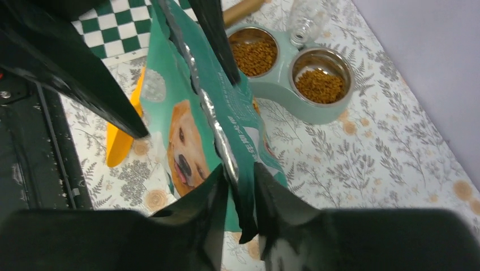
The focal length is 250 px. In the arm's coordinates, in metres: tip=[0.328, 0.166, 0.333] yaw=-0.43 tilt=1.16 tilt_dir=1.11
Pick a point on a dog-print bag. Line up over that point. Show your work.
Dog-print bag: pixel (215, 121)
Spot straight below the gripper: (241, 168)
Error right in the picture ≈ -0.014 m
Error up in the picture ≈ 0.018 m
Picture right, in the arm's axes = (cos(yaw), sin(yaw)) = (cos(-0.43), sin(-0.43)) = (0.909, -0.417)
Picture up, in the arm's axes = (-sin(yaw), cos(yaw)) = (0.417, 0.909)
Move = error right · picture right + error up · picture up = -0.014 · (0.909, -0.417) + 0.018 · (0.417, 0.909) = (-0.005, 0.022) m
Target = tip + move = (0.328, 0.166) + (-0.005, 0.022) = (0.323, 0.188) m
Distance to move = √((-0.005)² + 0.022²) = 0.023 m
Already lined up (within 0.02 m)? 0.023 ≥ 0.02, so no
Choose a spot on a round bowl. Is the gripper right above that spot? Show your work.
Round bowl: pixel (249, 34)
Spot straight below the gripper: (241, 168)
Error right in the picture ≈ 0.033 m
Error up in the picture ≈ 0.329 m
Picture right, in the arm's axes = (cos(yaw), sin(yaw)) = (cos(-0.43), sin(-0.43)) = (0.909, -0.417)
Picture up, in the arm's axes = (-sin(yaw), cos(yaw)) = (0.417, 0.909)
Move = error right · picture right + error up · picture up = 0.033 · (0.909, -0.417) + 0.329 · (0.417, 0.909) = (0.167, 0.285) m
Target = tip + move = (0.328, 0.166) + (0.167, 0.285) = (0.495, 0.451) m
Distance to move = √(0.167² + 0.285²) = 0.330 m
Lined up (within 0.02 m)? 0.330 ≥ 0.02, so no
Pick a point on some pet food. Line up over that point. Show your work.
Pet food: pixel (318, 86)
Spot straight below the gripper: (241, 168)
Error right in the picture ≈ 0.179 m
Error up in the picture ≈ 0.221 m
Picture right, in the arm's axes = (cos(yaw), sin(yaw)) = (cos(-0.43), sin(-0.43)) = (0.909, -0.417)
Picture up, in the arm's axes = (-sin(yaw), cos(yaw)) = (0.417, 0.909)
Move = error right · picture right + error up · picture up = 0.179 · (0.909, -0.417) + 0.221 · (0.417, 0.909) = (0.255, 0.126) m
Target = tip + move = (0.328, 0.166) + (0.255, 0.126) = (0.583, 0.292) m
Distance to move = √(0.255² + 0.126²) = 0.284 m
Already lined up (within 0.02 m)? 0.284 ≥ 0.02, so no
